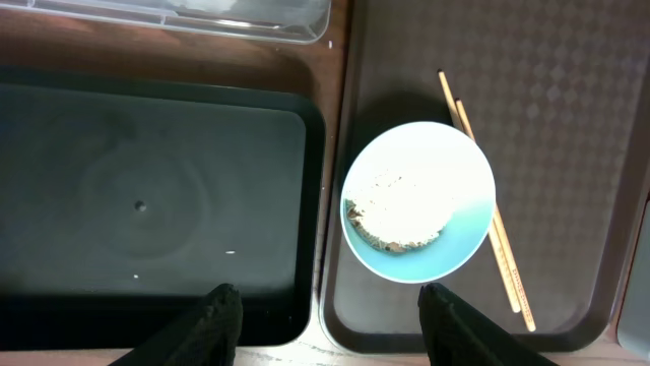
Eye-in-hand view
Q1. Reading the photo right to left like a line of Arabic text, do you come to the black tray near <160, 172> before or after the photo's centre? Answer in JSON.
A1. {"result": "after"}

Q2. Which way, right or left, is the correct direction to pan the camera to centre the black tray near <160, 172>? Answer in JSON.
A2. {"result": "left"}

